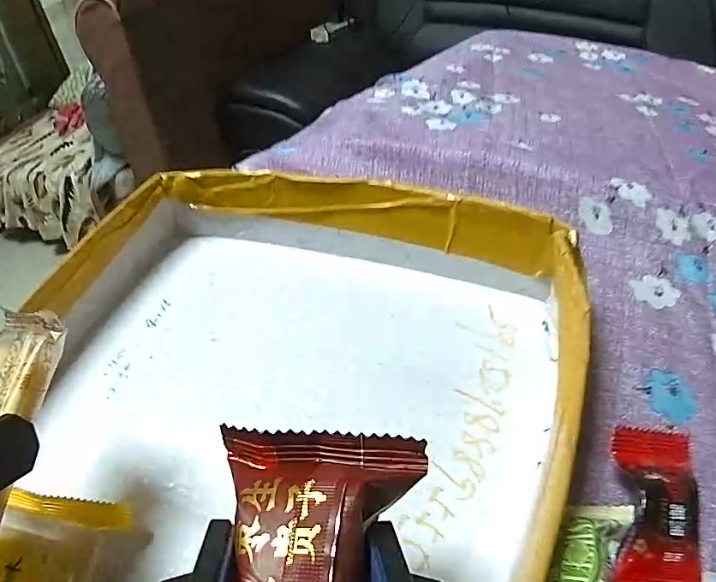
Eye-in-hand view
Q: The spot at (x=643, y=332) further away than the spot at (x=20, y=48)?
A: No.
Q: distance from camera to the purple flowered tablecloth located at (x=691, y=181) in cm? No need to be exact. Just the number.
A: 31
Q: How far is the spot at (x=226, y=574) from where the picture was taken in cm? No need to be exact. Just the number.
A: 9
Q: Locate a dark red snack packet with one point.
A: (x=307, y=531)
